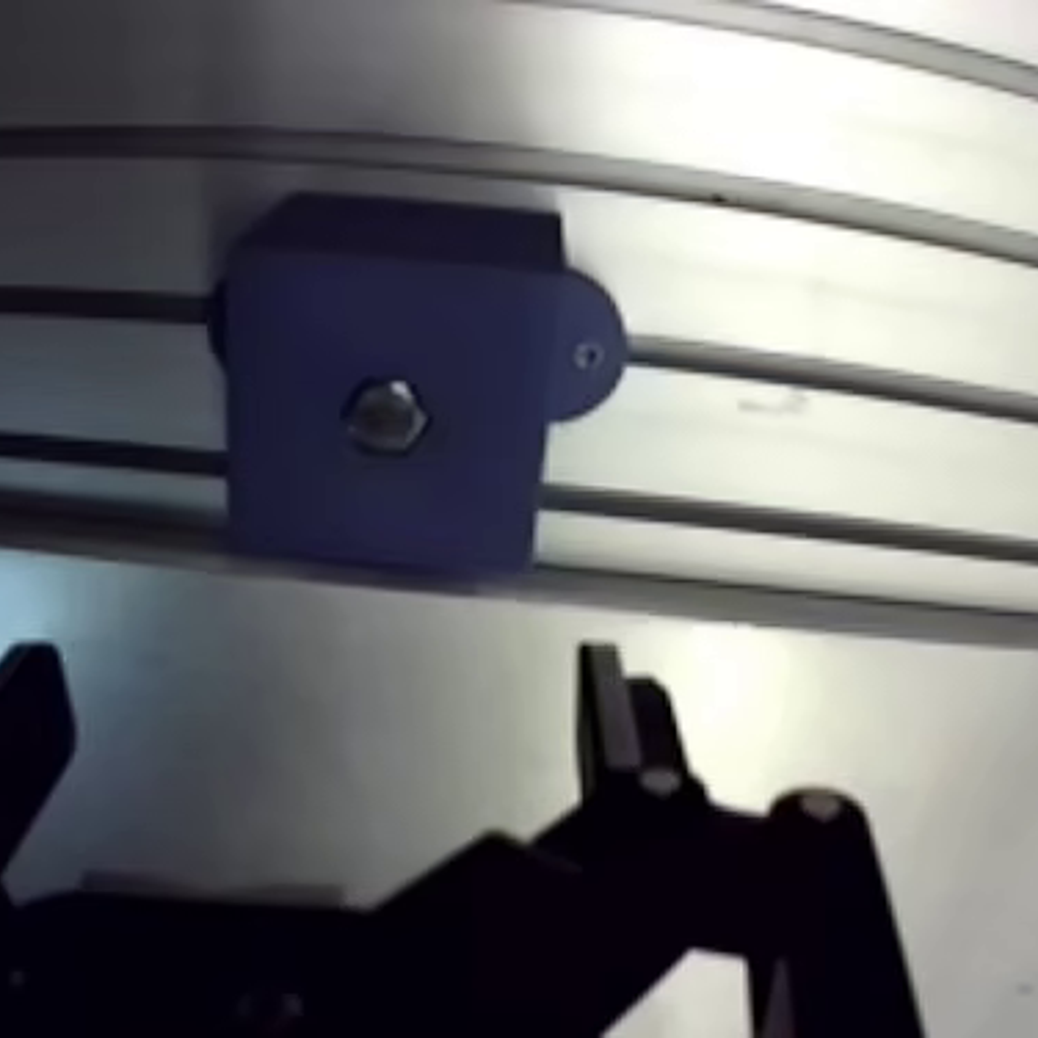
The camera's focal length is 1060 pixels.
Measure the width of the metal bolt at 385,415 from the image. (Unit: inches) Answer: about 0.7in
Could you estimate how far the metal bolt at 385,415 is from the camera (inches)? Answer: about 9.1in
